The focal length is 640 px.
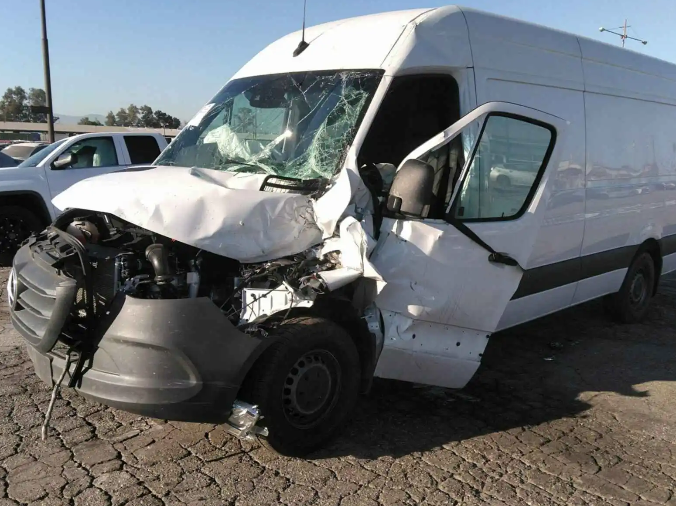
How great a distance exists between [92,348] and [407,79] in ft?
8.72

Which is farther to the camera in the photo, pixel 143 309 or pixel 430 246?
pixel 430 246

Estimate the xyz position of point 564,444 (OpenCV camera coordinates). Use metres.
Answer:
(1.52, 1.29, 4.22)

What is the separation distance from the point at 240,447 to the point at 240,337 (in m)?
0.97

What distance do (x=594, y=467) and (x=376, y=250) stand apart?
1922 mm

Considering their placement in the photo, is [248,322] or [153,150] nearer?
[248,322]

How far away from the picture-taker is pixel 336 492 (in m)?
3.49

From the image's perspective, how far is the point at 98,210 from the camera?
373cm

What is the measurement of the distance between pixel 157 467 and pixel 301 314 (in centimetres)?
123

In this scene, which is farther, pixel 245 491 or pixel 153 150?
pixel 153 150

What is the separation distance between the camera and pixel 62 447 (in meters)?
3.91

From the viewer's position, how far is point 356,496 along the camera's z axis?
3461mm

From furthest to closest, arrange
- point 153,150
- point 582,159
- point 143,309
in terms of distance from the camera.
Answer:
point 153,150 > point 582,159 > point 143,309

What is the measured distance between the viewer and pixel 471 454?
4.02m

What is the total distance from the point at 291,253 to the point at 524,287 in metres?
2.29

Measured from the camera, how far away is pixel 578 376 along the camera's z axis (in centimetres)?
556

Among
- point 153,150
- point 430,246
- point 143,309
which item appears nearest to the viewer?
point 143,309

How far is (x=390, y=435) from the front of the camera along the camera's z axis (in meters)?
4.22

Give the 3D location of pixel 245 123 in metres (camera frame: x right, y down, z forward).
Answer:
(-0.70, -0.97, 4.84)

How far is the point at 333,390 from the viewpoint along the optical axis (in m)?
3.88

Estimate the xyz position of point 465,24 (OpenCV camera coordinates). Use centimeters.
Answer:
(92, -166, 464)

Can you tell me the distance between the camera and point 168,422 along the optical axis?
14.2ft

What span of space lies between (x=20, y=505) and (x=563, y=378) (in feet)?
13.9
